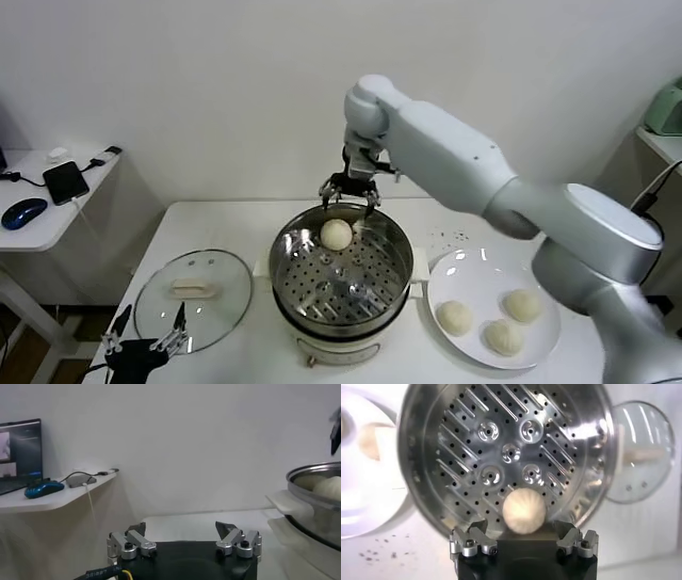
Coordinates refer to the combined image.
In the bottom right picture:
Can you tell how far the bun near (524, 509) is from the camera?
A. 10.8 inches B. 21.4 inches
A. 10.8 inches

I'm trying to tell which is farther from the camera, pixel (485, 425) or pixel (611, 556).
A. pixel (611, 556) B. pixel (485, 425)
A. pixel (611, 556)

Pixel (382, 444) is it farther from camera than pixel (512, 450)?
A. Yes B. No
B. No

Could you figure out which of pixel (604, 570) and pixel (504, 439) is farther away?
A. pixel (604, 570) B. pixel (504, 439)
A. pixel (604, 570)

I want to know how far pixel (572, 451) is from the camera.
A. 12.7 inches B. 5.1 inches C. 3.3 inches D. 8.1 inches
A. 12.7 inches

